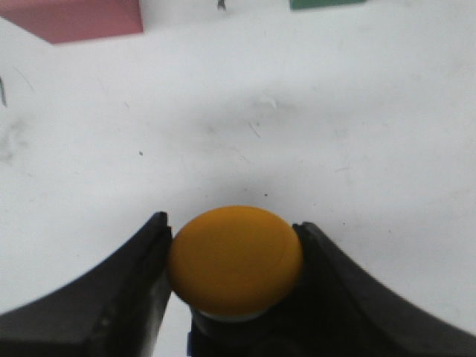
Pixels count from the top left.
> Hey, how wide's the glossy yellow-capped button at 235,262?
Approx. 37 mm.
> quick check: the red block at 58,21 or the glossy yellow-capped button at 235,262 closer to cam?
The glossy yellow-capped button.
